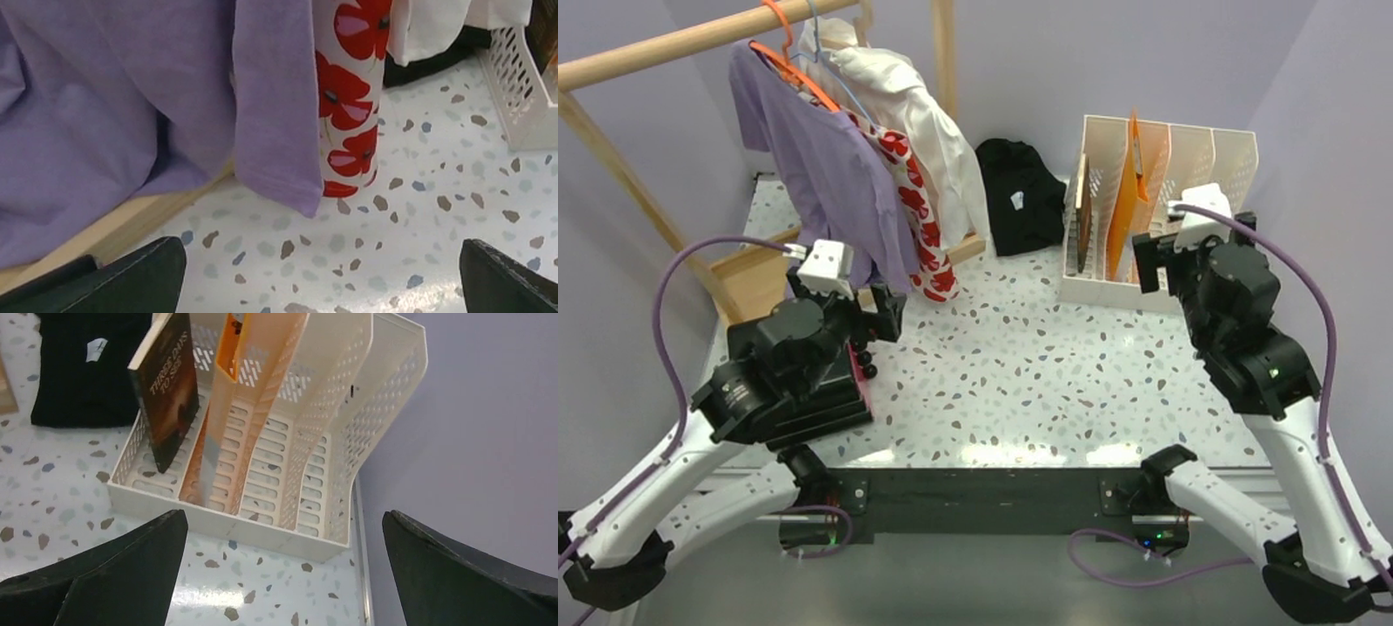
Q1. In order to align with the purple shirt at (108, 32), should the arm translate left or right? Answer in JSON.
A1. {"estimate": "left"}

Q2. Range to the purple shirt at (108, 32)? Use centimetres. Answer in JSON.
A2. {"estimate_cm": 27.2}

